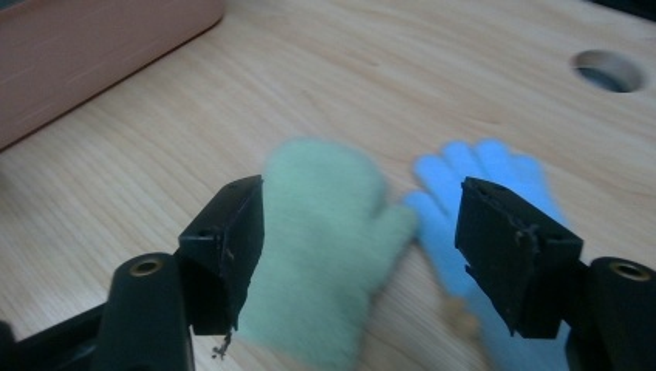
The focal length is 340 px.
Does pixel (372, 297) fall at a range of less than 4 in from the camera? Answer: nope
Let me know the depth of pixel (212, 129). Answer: 9.0 in
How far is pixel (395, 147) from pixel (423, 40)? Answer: 4.7 in
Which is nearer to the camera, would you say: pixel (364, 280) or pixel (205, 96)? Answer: pixel (364, 280)
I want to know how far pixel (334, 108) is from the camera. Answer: 9.3 in
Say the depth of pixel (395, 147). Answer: 8.5 in
